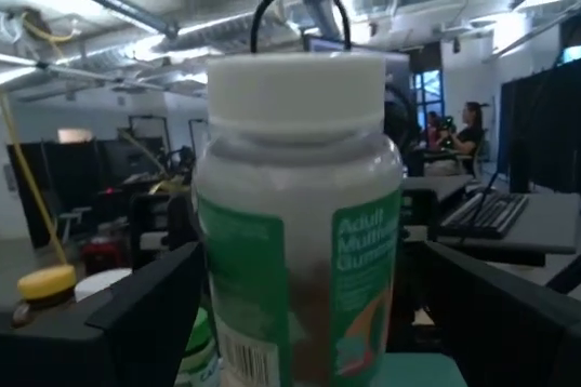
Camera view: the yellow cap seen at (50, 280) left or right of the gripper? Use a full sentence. Measured against the claw, the yellow cap seen at (50, 280) lies left.
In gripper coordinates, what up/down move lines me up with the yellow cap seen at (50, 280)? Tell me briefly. You'd move 13.0 centimeters down.
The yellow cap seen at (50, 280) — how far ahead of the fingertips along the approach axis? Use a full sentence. Only counting the approach direction, the yellow cap seen at (50, 280) is forward of the fingertip plane by 18.4 centimeters.
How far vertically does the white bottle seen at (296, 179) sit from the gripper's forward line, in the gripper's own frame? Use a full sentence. In the gripper's own frame, the white bottle seen at (296, 179)'s up/down displacement from the approach line is 3.0 centimeters up.
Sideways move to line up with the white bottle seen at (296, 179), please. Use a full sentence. The side offset from the fingertips to the white bottle seen at (296, 179) works out to 0.6 centimeters to the left.
